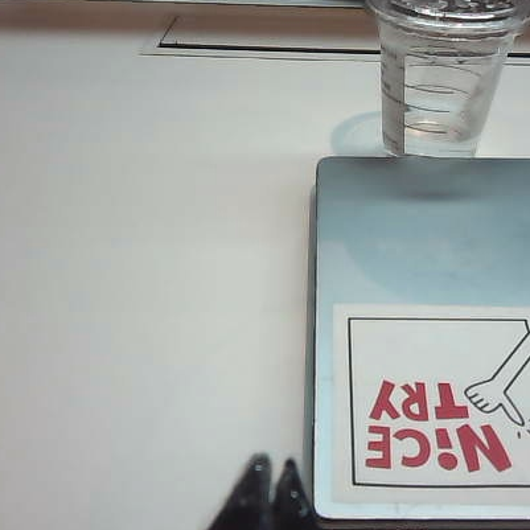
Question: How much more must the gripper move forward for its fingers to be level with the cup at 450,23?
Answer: 266 millimeters

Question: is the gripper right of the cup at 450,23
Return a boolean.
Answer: false

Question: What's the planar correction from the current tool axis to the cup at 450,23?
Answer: right 67 millimeters / up 26 millimeters

